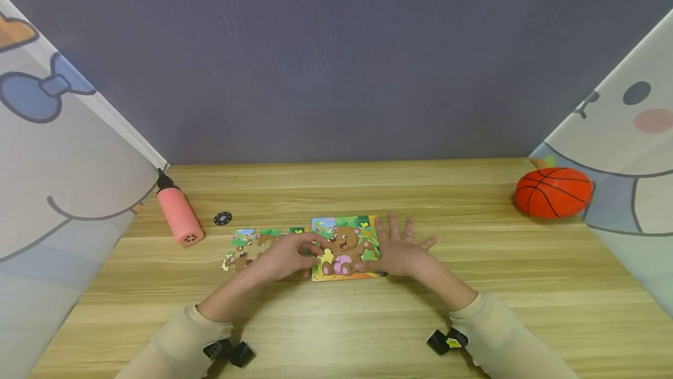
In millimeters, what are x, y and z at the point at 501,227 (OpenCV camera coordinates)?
(348, 90, 506)

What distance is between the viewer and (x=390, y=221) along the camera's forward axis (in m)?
0.511

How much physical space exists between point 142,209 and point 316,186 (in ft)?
1.345

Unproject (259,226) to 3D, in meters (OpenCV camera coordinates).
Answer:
(-0.174, 0.091, 0.517)

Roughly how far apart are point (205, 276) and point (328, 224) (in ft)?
0.843

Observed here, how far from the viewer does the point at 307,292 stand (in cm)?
42.6

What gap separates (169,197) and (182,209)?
50 millimetres

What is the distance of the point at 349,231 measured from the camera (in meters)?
0.508

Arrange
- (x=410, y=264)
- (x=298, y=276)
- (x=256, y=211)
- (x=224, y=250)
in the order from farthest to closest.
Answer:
1. (x=256, y=211)
2. (x=224, y=250)
3. (x=298, y=276)
4. (x=410, y=264)

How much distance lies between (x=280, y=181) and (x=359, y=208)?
8.49 inches

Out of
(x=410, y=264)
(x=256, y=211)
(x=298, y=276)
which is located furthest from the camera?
(x=256, y=211)

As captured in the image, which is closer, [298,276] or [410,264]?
[410,264]

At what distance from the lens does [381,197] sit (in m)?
0.566

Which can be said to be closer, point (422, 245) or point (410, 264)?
point (410, 264)

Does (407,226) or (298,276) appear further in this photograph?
(407,226)

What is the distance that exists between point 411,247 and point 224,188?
18.13 inches

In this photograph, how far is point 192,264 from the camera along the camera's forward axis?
18.11 inches

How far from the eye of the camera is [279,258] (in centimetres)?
37.3

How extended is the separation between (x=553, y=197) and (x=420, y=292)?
1.090 feet

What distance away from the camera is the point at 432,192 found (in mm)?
577

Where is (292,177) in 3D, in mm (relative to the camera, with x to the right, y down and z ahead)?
(-120, -34, 615)

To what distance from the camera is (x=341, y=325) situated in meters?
0.389

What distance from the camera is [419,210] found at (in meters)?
0.543
